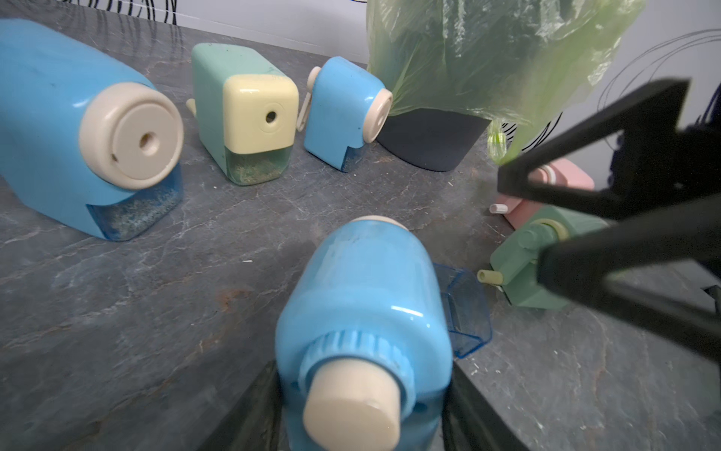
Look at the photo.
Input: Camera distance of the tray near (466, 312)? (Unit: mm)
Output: 207 mm
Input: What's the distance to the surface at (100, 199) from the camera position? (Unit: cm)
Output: 12.5 cm
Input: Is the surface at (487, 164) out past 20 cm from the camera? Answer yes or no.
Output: Yes
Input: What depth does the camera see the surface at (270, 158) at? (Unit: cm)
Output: 20.5 cm
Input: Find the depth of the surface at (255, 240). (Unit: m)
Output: 0.183 m
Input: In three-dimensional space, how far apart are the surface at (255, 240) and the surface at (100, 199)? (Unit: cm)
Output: 8.2 cm
